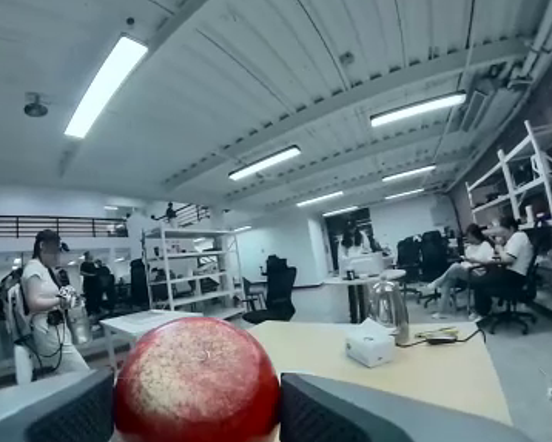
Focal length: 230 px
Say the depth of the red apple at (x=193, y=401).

0.05 meters.

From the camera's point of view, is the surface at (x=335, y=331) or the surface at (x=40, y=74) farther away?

The surface at (x=40, y=74).

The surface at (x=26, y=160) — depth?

1.90 meters.

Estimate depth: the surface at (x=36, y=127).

1.58 meters.

